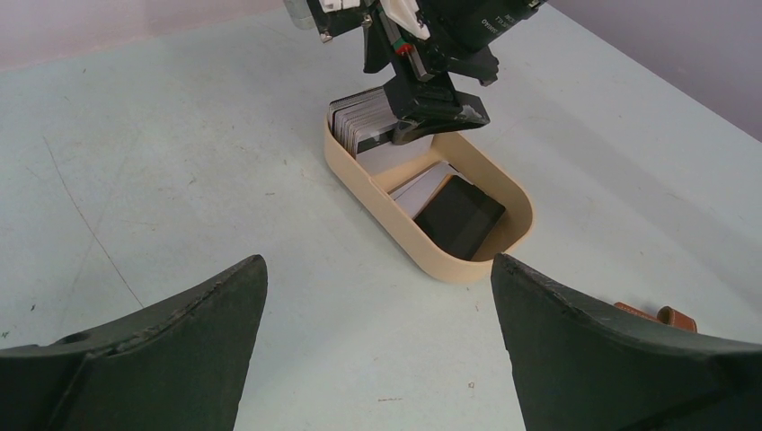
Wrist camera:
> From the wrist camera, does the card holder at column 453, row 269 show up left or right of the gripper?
right
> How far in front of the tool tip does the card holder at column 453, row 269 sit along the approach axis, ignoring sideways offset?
63mm
